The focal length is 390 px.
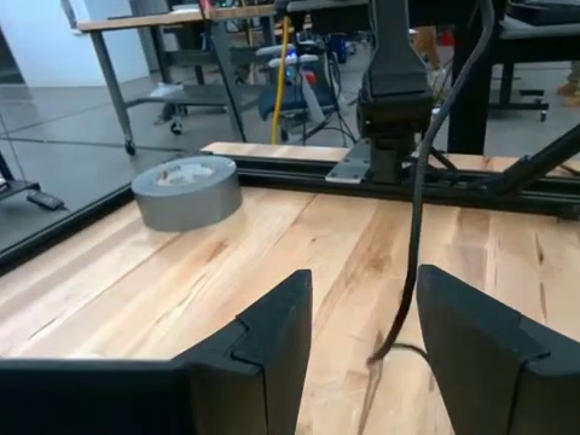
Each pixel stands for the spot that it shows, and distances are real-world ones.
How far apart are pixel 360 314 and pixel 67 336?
0.25 meters

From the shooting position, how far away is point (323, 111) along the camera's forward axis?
2226 millimetres

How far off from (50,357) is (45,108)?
213.18 inches

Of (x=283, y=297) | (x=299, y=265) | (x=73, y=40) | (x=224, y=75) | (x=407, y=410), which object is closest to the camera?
(x=283, y=297)

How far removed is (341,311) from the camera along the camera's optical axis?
33.5 cm

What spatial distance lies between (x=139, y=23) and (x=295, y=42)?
6.764 feet

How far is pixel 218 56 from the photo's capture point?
2429mm

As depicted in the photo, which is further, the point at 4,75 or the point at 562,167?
the point at 4,75

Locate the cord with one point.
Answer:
(410, 278)

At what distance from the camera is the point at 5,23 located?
524.1 cm

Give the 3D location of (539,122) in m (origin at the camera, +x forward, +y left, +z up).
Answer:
(2.754, -1.868, 0.713)

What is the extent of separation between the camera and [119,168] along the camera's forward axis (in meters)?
2.89

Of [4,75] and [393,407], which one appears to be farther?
[4,75]

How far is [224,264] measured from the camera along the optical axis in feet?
1.39

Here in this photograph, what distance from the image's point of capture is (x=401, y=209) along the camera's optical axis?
1.563 feet

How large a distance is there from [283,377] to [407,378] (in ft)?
0.74

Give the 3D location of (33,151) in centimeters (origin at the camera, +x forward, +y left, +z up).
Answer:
(348.5, 214.1, 55.2)

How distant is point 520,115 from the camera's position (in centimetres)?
294.2
